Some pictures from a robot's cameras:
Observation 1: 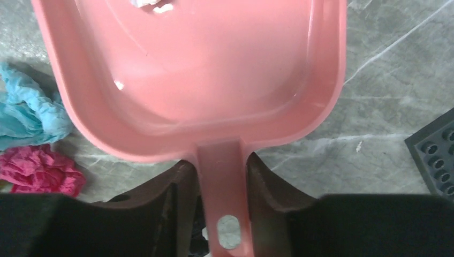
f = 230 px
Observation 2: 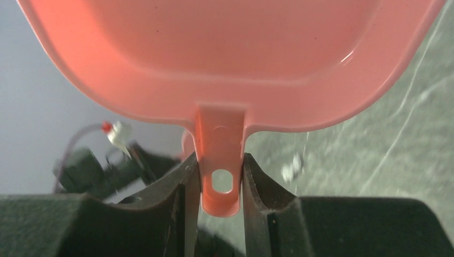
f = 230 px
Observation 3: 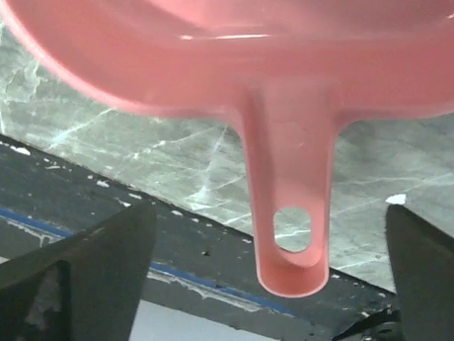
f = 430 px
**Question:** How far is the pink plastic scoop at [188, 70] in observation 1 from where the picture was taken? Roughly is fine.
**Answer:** 5 inches

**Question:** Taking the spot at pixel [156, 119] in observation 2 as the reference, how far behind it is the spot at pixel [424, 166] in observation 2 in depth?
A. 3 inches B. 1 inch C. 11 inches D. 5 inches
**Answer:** C

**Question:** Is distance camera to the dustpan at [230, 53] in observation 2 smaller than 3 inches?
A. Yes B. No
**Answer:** B

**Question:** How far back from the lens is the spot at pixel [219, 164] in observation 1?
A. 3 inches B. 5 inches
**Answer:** B

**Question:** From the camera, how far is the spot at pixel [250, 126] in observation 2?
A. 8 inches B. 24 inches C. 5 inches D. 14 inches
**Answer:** C

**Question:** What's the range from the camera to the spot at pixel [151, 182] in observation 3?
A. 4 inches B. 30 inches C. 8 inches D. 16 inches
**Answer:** C

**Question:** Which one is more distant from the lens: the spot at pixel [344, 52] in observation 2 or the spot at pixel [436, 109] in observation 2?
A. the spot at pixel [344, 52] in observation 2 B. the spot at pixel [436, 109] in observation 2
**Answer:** B

